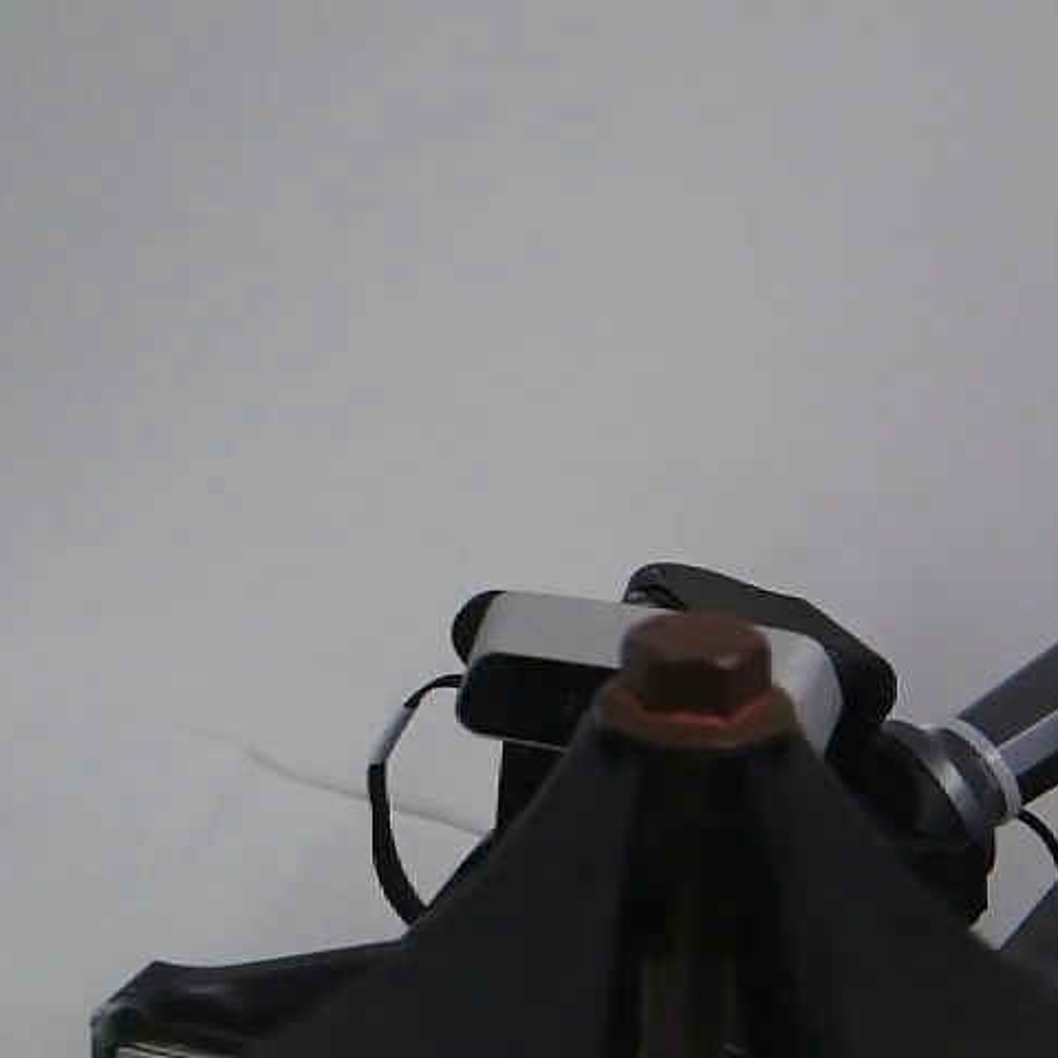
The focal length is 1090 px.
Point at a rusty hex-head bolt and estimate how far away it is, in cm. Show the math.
Location: (693, 688)
Edges: (613, 681), (770, 681)
Span in pixels = 770 - 613 = 157 px
True span ~ 1.6 cm
Depth = focal length * true span / span in pixels = 1090 * 1.6 / 157 = 11.1 cm
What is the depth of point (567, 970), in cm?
7.0
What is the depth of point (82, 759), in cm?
64.5
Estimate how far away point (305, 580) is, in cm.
65.3
